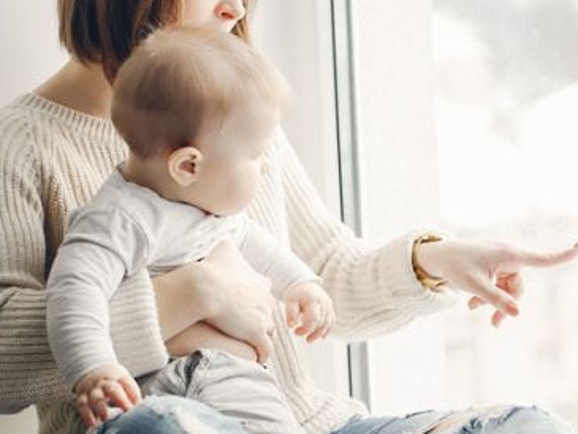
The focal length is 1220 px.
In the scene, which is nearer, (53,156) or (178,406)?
(178,406)

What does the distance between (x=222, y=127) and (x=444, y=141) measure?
565 mm

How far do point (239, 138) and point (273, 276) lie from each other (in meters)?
0.21

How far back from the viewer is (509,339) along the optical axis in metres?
1.57

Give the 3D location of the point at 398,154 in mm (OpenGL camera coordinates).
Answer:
(153, 87, -1704)

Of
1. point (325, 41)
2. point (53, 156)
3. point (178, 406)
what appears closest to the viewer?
point (178, 406)

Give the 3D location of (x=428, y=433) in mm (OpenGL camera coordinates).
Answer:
(138, -214, -1202)

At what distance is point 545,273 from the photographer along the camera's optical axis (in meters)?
1.50

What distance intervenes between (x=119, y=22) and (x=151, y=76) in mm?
196

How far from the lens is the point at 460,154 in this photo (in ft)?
5.33

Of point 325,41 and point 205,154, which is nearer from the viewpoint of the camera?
point 205,154

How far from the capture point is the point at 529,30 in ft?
4.79

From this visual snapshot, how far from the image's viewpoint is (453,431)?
1156 mm

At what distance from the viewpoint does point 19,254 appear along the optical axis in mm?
1231

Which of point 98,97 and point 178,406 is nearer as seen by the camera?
point 178,406

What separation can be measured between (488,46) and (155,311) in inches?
24.0

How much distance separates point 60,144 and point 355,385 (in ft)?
2.03

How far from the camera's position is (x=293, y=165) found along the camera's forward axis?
5.00 ft

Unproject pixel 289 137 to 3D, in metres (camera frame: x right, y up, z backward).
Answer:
(0.00, 0.11, -1.73)

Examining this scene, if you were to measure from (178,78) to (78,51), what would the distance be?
9.6 inches

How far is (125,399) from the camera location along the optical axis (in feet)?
3.40

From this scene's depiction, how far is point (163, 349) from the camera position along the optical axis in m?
1.16

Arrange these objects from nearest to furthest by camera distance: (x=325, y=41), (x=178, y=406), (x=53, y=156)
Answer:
(x=178, y=406), (x=53, y=156), (x=325, y=41)
